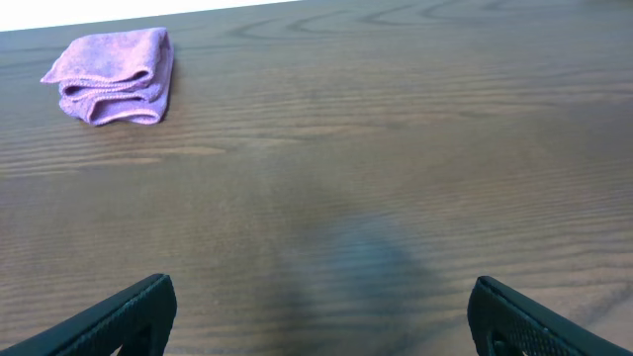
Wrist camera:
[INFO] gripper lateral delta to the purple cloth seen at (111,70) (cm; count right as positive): -22
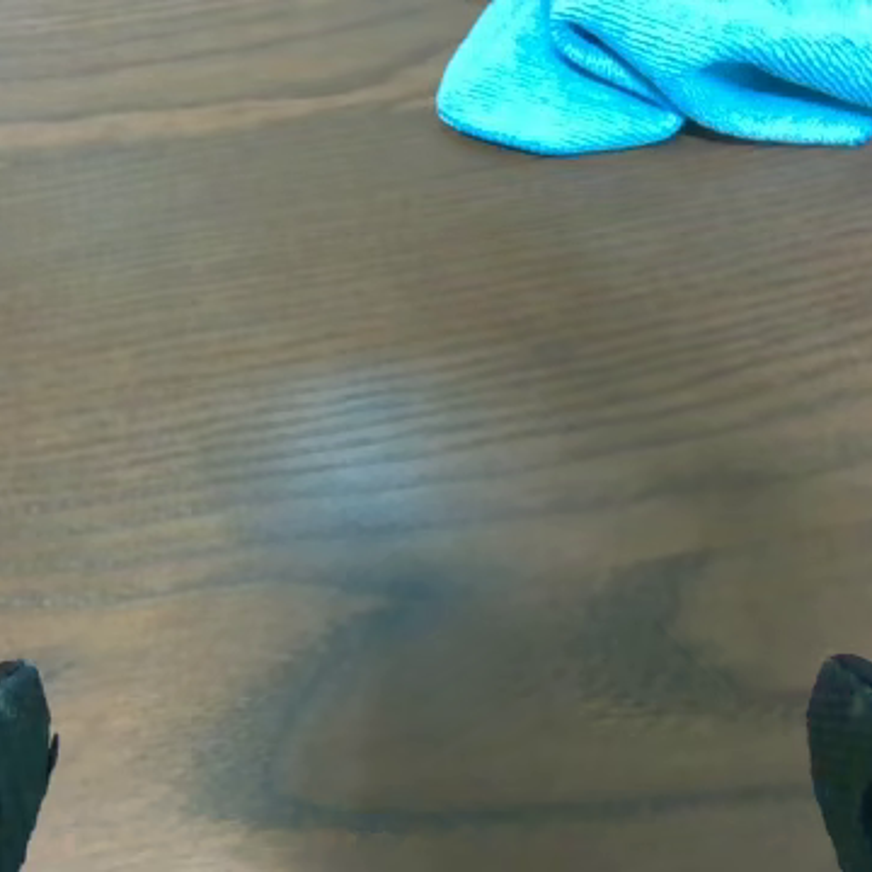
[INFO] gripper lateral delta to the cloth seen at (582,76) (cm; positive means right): 5
